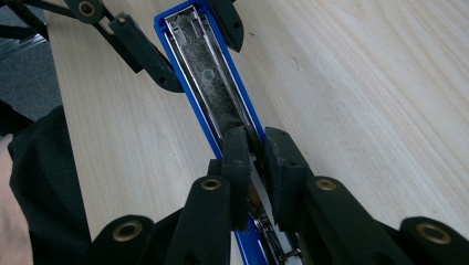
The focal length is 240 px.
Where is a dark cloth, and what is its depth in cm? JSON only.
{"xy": [44, 184], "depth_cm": 20.1}
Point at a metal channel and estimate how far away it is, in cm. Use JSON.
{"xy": [193, 41], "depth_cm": 9.0}
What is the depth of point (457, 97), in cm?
15.0
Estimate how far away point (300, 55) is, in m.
0.18
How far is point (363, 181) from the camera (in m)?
0.14
